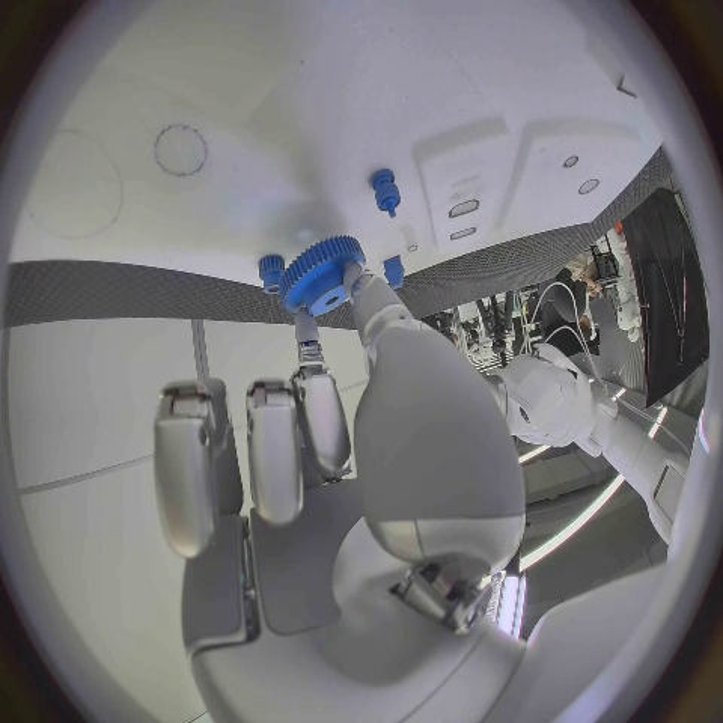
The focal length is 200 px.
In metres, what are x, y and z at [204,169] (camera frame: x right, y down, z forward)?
(-0.069, -0.071, 0.062)

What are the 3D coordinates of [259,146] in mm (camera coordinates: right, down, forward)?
(-42, -76, 65)

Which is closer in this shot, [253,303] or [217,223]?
[217,223]

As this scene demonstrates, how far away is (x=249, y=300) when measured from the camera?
22.6 centimetres

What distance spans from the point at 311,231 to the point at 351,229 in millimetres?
32

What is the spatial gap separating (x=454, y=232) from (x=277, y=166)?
0.493 feet

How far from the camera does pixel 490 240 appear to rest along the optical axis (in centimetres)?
18.6

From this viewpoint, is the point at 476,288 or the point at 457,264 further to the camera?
the point at 476,288

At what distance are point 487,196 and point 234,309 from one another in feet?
0.94

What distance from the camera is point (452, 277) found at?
0.31 metres

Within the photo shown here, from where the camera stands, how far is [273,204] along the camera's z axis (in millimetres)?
100

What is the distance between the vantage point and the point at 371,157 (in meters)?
0.09

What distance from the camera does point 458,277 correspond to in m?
0.31

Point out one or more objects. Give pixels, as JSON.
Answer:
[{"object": "gear", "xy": [318, 274]}]

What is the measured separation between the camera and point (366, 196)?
4.51 inches

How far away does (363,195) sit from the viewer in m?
0.11

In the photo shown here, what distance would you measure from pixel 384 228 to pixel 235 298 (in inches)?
6.82

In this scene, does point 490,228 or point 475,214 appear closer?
point 475,214
